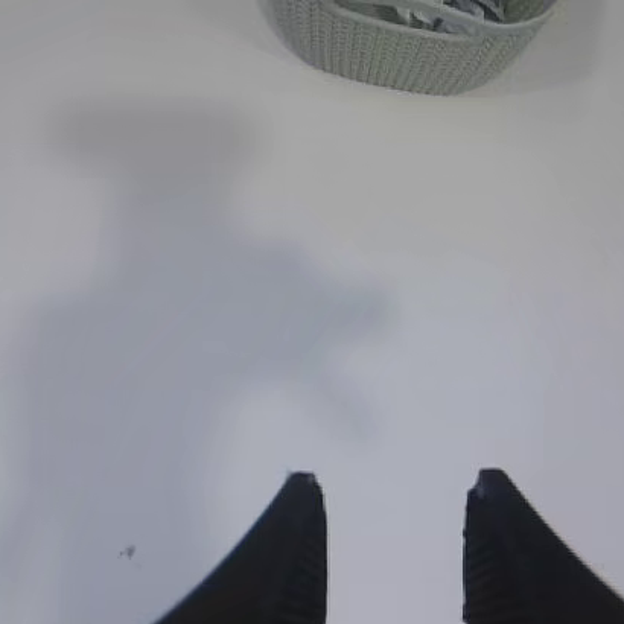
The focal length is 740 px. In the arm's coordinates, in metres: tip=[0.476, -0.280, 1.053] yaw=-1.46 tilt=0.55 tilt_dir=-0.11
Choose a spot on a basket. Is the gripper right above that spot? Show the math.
Basket: at (397, 37)
Going straight down, the gripper lands at: (314, 439)
Error right in the image ≈ 0.036 m
Error up in the image ≈ 0.191 m
Image right, in the arm's axes = (cos(yaw), sin(yaw)) = (cos(-1.46), sin(-1.46)) = (0.111, -0.994)
Image up, in the arm's axes = (-sin(yaw), cos(yaw)) = (0.994, 0.111)
Move = error right × image right + error up × image up = 0.036 × (0.111, -0.994) + 0.191 × (0.994, 0.111) = (0.194, -0.015) m
Goal = tip + move = (0.476, -0.280) + (0.194, -0.015) = (0.670, -0.295) m
Length of the move = √(0.194² + (-0.015)²) = 0.195 m
Lined up (within 0.02 m)? 0.195 ≥ 0.02, so no
